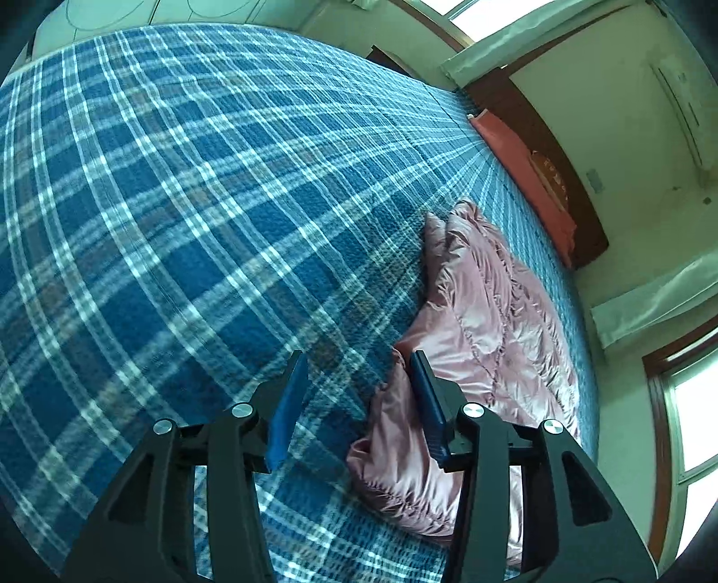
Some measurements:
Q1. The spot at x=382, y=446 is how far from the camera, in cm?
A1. 10.6

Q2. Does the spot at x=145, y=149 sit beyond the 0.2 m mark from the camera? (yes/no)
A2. No.

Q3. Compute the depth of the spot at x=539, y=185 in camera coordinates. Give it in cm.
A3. 117.6

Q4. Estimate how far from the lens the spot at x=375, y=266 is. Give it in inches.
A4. 7.2

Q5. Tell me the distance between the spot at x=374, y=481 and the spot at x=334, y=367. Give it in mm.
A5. 59

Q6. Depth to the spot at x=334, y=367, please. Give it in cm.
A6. 13.3

